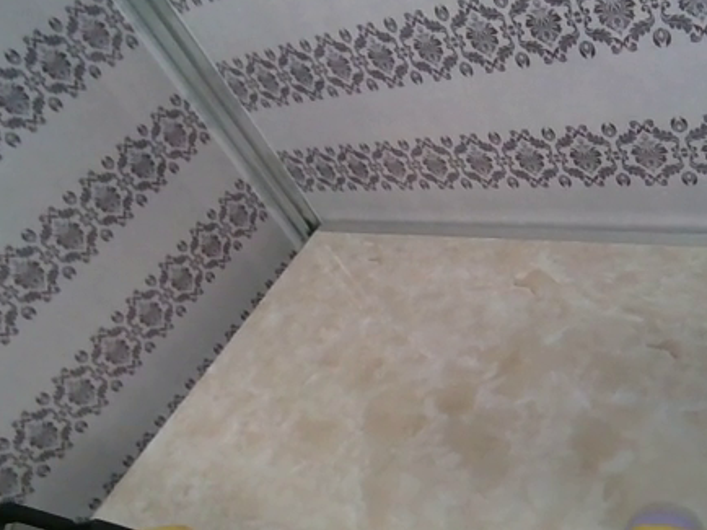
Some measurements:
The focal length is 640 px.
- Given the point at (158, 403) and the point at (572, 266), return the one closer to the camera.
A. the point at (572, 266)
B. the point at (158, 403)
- A
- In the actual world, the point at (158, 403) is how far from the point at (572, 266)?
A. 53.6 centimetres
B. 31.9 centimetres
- A
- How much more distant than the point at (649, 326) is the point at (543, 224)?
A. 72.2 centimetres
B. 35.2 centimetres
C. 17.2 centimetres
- C
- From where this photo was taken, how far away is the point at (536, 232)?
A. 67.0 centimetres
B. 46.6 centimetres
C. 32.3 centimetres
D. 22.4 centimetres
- A
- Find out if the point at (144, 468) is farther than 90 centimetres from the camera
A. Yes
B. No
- B
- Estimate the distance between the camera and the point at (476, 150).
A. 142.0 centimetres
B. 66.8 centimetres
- B
